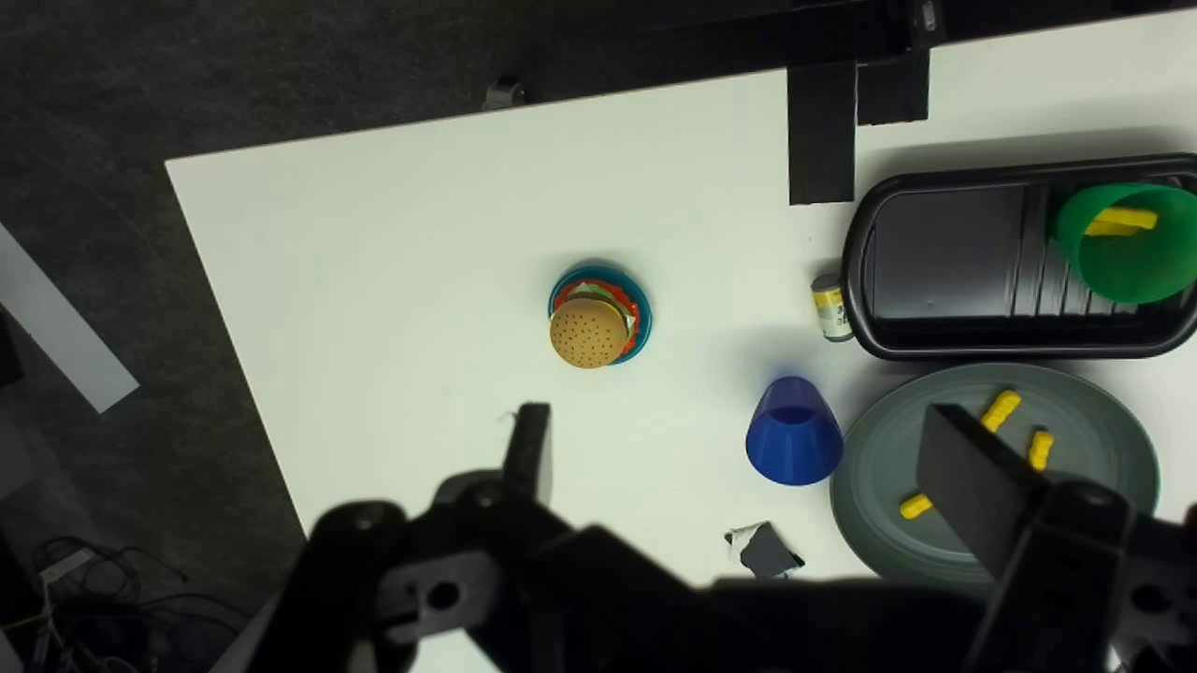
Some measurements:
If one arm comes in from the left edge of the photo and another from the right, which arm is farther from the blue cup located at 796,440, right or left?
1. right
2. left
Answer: 2
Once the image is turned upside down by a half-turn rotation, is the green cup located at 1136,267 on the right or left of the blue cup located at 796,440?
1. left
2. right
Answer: 1
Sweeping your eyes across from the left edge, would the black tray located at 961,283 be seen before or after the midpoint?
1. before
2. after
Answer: 2
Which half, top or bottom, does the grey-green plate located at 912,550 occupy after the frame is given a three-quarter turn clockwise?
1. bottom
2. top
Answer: 2
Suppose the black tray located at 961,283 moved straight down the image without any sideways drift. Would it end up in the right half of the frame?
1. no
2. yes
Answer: 2
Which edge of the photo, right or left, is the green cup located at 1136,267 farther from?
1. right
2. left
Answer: 2
